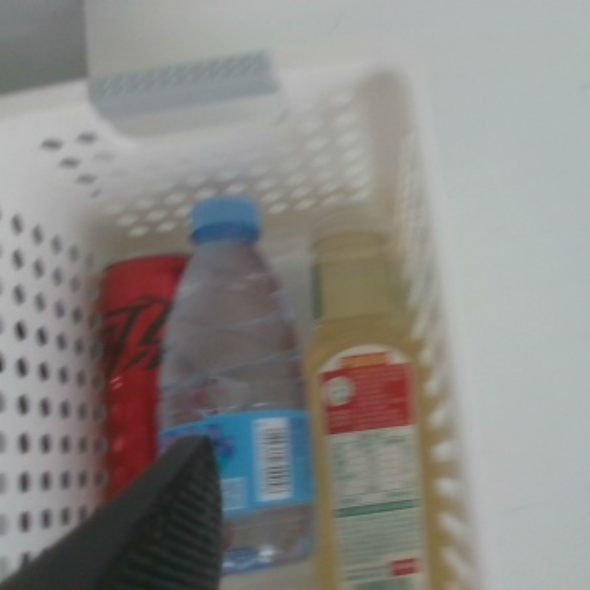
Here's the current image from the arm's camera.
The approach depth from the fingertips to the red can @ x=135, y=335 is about 9.2 inches.
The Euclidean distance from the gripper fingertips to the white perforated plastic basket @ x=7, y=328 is 9.6 inches.
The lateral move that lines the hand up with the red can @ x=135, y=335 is 5.1 inches left.
